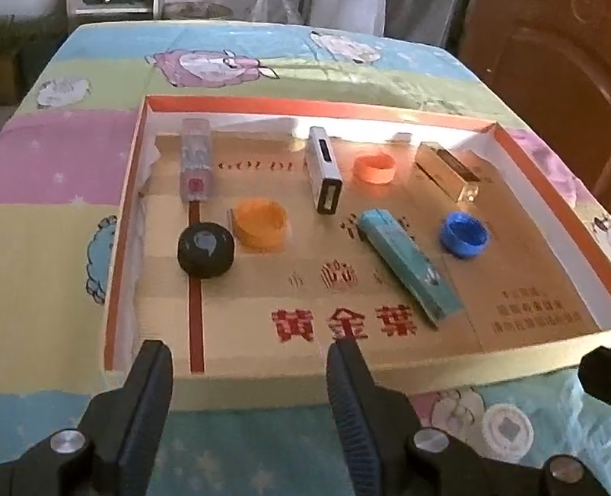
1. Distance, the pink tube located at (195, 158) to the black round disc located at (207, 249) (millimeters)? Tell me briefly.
About 68 millimeters, straight-line.
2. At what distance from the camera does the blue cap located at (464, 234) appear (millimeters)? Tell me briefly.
293 millimeters, roughly.
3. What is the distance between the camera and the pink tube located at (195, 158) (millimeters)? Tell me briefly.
The pink tube located at (195, 158) sits about 270 millimeters away.
